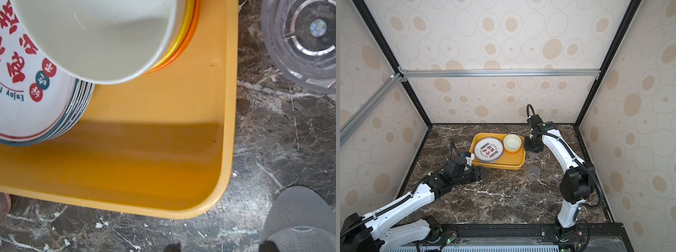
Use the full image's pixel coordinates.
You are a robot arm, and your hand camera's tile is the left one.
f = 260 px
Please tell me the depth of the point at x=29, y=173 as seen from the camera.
Roughly 305 mm
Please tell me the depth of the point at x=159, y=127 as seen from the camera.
Roughly 284 mm
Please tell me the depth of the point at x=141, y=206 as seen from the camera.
Roughly 230 mm
